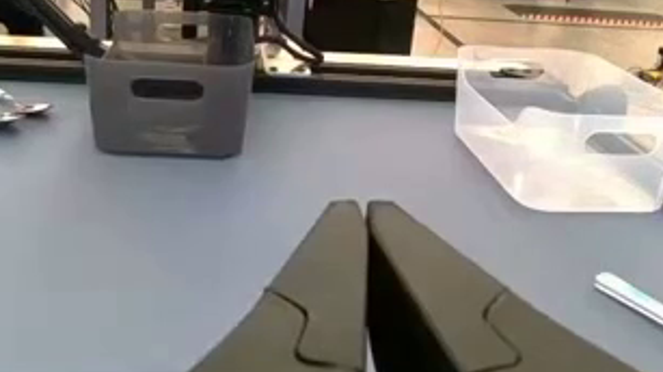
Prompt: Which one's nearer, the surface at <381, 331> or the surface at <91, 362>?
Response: the surface at <381, 331>

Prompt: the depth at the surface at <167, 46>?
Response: 66.1cm

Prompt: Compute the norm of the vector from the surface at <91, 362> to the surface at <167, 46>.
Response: 38.2cm

